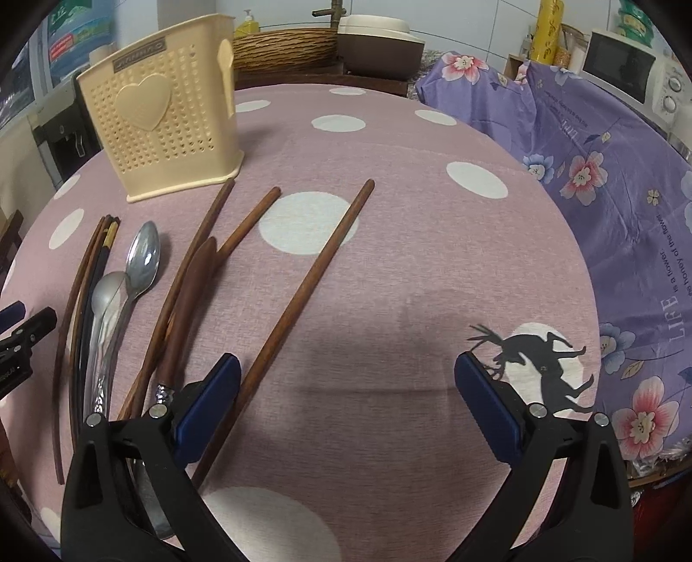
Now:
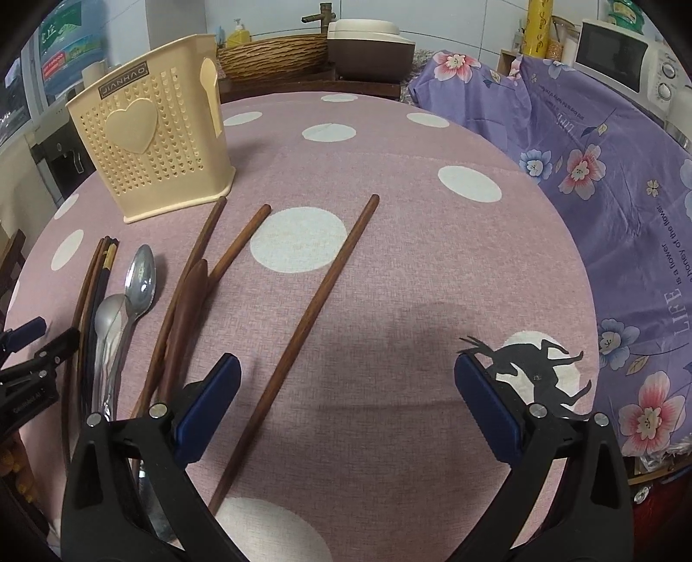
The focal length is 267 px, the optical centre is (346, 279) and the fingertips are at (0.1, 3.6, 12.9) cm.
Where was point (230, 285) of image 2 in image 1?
[237, 265]
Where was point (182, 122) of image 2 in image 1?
[196, 101]
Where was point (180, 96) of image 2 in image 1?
[196, 73]
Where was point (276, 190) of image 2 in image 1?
[286, 175]
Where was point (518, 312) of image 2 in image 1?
[525, 304]
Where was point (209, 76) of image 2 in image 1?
[226, 57]
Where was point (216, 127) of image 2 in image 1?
[228, 109]
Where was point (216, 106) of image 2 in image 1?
[230, 88]
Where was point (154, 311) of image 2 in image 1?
[155, 289]
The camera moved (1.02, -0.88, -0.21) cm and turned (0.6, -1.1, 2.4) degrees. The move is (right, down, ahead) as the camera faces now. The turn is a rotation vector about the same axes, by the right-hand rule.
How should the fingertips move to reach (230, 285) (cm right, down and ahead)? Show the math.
In image 1: (237, 265)
Lens distortion: too large to triangulate
Estimated depth: about 16.4 cm
Right of the camera: about -7.7 cm
Down from the camera: about 0.4 cm
From the fingertips = (right, down, depth) - fingertips = (-7.7, 0.4, 16.4) - (0.1, 3.6, 12.9) = (-7.8, -3.2, 3.5) cm
If I closed now, would that point be between the fingertips? no
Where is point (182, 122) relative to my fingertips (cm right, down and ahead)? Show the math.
In image 1: (196, 101)
Lens distortion: noticeable, but triangulation still works here
Corrected for the turn = (196, 101) rotated by (-0.6, 1.1, -2.4) degrees = (197, 113)
Disparity in x = 197 - 182 = 15 px
Pixels from centre = 197 - 346 = -149 px
Depth = (focal length * move right - pixels from centre * move ahead) / disparity = (267 * 1.02 - (-149) * (-0.21)) / 15 = (272.34 - 31.29) / 15 = 241.05 / 15 = 16.1 cm
Right of the camera: about -13.6 cm
Down from the camera: about -12.9 cm
From the fingertips = (right, down, depth) - fingertips = (-13.6, -12.9, 16.1) - (0.1, 3.6, 12.9) = (-13.7, -16.5, 3.2) cm
If I closed now, would that point be between the fingertips? no
